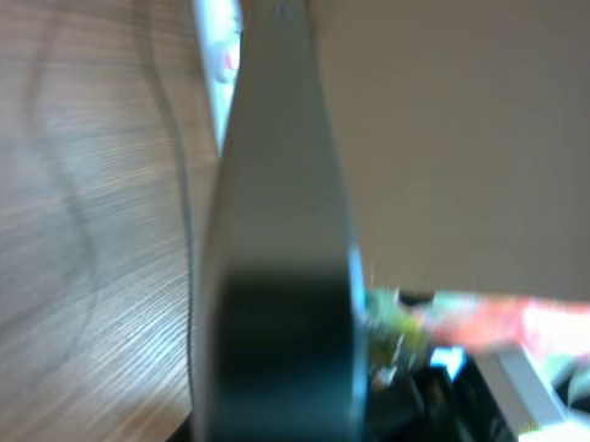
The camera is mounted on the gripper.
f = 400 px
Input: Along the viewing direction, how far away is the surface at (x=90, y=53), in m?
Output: In this image, the depth of the surface at (x=90, y=53) is roughly 0.332m.
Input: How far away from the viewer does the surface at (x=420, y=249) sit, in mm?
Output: The z-distance from the camera to the surface at (x=420, y=249) is 889mm.
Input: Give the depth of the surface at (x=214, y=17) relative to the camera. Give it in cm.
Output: From where the picture was taken, the surface at (x=214, y=17) is about 47.1cm away.
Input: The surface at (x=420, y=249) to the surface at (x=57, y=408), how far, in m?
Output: The estimated distance from the surface at (x=57, y=408) to the surface at (x=420, y=249) is 0.747m.
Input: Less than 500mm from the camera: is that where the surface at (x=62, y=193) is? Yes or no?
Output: yes
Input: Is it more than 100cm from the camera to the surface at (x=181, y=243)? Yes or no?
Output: no
